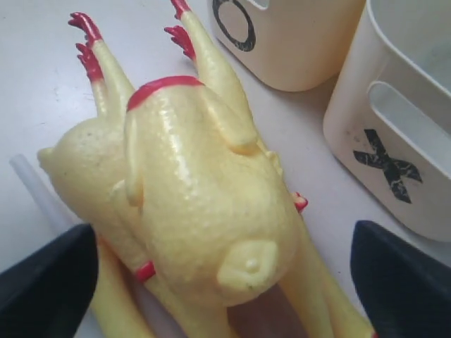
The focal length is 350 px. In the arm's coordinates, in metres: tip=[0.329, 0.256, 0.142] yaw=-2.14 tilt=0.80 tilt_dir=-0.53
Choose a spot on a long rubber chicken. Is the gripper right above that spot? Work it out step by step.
Long rubber chicken: at (174, 177)
Going straight down, the gripper lands at: (223, 258)
Offset right in the image ≈ -0.024 m
Offset up in the image ≈ 0.037 m
Image right, in the arm's axes = (cos(yaw), sin(yaw)) = (cos(-2.14), sin(-2.14)) = (-0.539, -0.842)
Image up, in the arm's axes = (-sin(yaw), cos(yaw)) = (0.842, -0.539)
Move = offset right * image right + offset up * image up = -0.024 * (-0.539, -0.842) + 0.037 * (0.842, -0.539) = (0.044, 0.000) m
Target = tip + move = (0.329, 0.256) + (0.044, 0.000) = (0.373, 0.256) m
Length of the move = sqrt(0.044^2 + 0.000^2) = 0.044 m
Lined up (within 0.02 m)? 0.044 >= 0.02, so no
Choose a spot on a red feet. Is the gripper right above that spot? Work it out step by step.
Red feet: at (180, 36)
Going straight down, the gripper lands at: (223, 258)
Offset right in the image ≈ -0.046 m
Offset up in the image ≈ 0.224 m
Image right, in the arm's axes = (cos(yaw), sin(yaw)) = (cos(-2.14), sin(-2.14)) = (-0.539, -0.842)
Image up, in the arm's axes = (-sin(yaw), cos(yaw)) = (0.842, -0.539)
Move = offset right * image right + offset up * image up = -0.046 * (-0.539, -0.842) + 0.224 * (0.842, -0.539) = (0.213, -0.082) m
Target = tip + move = (0.329, 0.256) + (0.213, -0.082) = (0.542, 0.174) m
Length of the move = sqrt(0.213^2 + (-0.082)^2) = 0.228 m
Lined up (within 0.02 m)? 0.228 >= 0.02, so no
